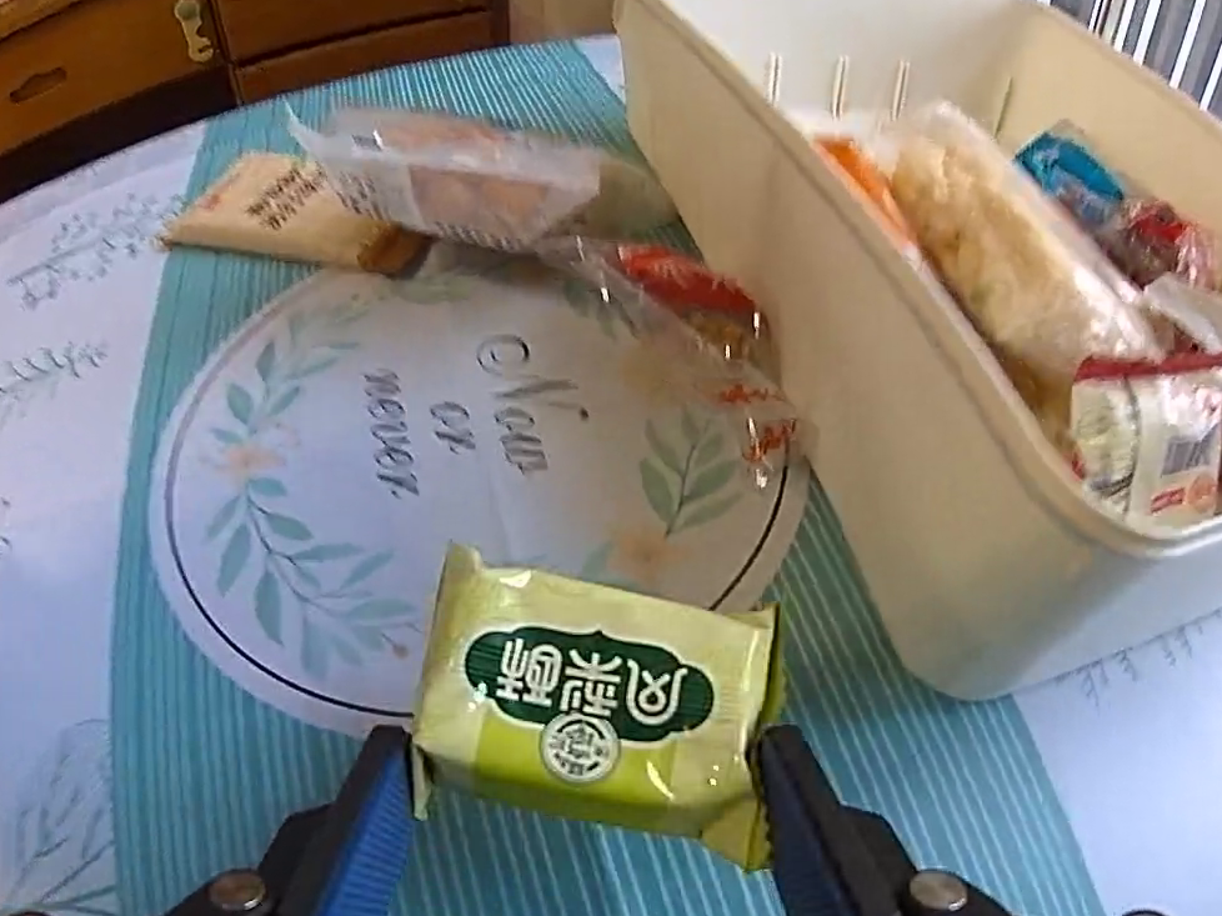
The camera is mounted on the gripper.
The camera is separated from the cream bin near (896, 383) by 14.9 centimetres.
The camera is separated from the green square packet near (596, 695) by 11.6 centimetres.
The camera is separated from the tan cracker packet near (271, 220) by 27.7 centimetres.
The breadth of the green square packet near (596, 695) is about 3.8 centimetres.
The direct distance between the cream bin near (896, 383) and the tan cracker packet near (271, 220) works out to 25.4 centimetres.
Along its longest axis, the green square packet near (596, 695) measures 5.3 centimetres.
